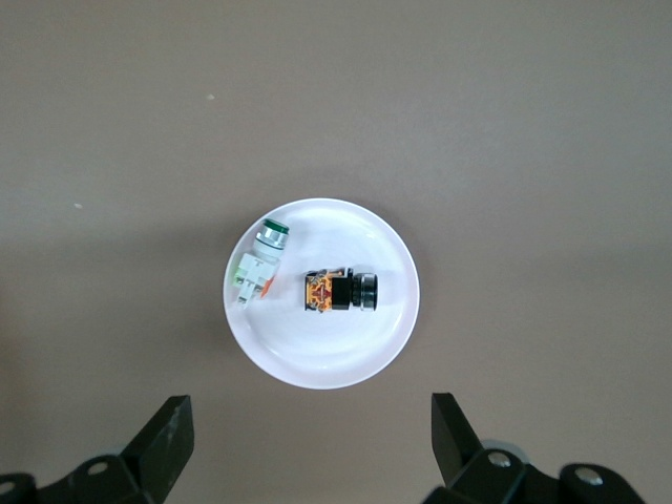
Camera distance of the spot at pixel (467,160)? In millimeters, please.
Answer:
Roughly 381 mm
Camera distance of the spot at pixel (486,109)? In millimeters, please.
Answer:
Roughly 374 mm
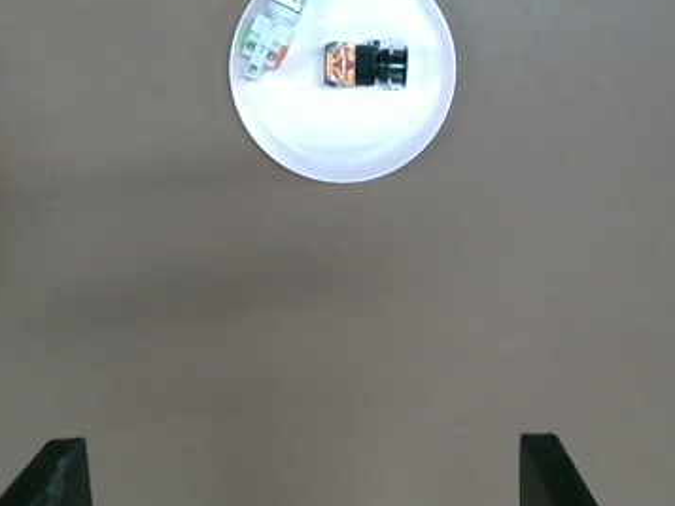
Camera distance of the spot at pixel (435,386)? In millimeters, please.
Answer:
Roughly 671 mm
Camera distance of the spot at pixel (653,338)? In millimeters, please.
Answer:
Roughly 651 mm
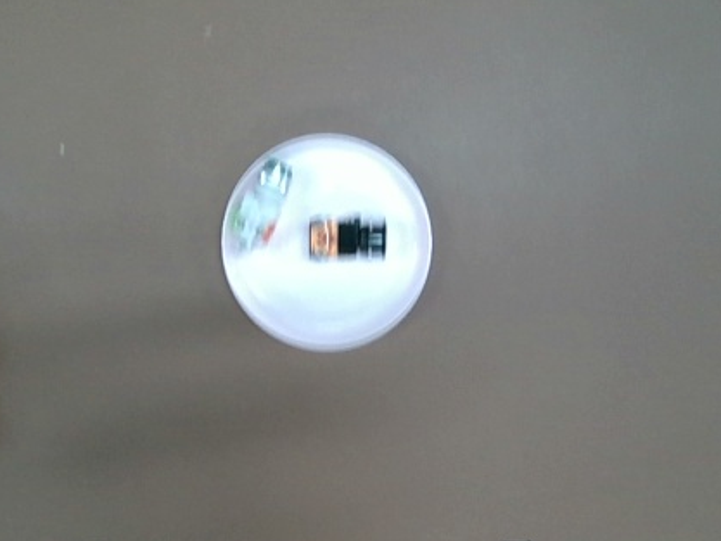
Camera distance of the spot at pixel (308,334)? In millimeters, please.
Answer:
Roughly 604 mm
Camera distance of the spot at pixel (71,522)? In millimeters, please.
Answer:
Roughly 627 mm
